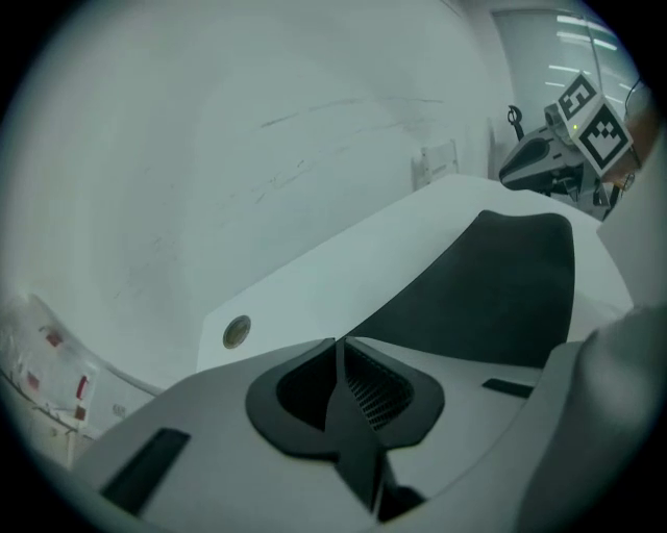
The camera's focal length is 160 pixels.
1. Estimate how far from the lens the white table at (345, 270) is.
Approx. 27.3cm
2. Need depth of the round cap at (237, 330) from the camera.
Approx. 24.2cm
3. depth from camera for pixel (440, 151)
Approx. 58.5cm
